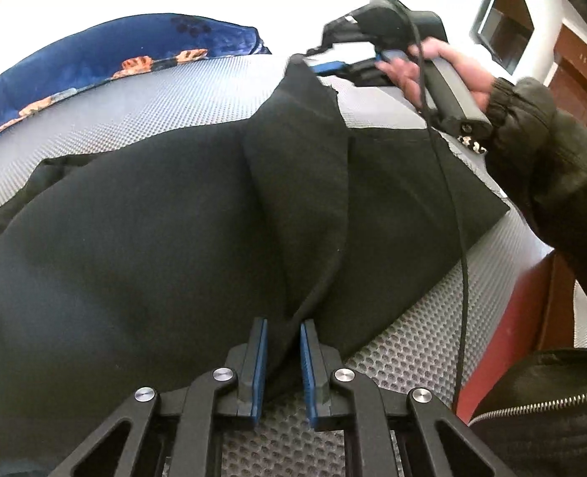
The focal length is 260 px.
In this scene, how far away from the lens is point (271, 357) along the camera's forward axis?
0.11 meters

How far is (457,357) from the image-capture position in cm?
13.9

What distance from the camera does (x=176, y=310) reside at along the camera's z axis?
11.2 cm

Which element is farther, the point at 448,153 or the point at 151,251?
the point at 448,153

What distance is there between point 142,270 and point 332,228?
4.50 inches

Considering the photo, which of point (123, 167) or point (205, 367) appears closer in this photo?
point (205, 367)

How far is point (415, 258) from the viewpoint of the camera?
0.570 feet

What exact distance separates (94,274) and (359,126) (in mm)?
318

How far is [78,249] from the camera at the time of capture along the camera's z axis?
11.4 cm

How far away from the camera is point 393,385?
0.12 m

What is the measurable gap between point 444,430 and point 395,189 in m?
0.20

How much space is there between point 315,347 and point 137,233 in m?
0.12

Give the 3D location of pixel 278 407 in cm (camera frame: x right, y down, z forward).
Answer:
(-0.6, 8.0, 10.2)

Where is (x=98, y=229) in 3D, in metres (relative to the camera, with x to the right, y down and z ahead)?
(-0.119, -0.008, 0.124)

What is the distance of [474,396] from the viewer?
0.12 metres

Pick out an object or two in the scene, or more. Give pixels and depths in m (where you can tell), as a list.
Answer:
- grey mat (164, 102): 0.254 m
- blue orange-patterned cloth (85, 60)

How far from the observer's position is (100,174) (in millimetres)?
146

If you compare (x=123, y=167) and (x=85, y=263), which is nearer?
(x=85, y=263)
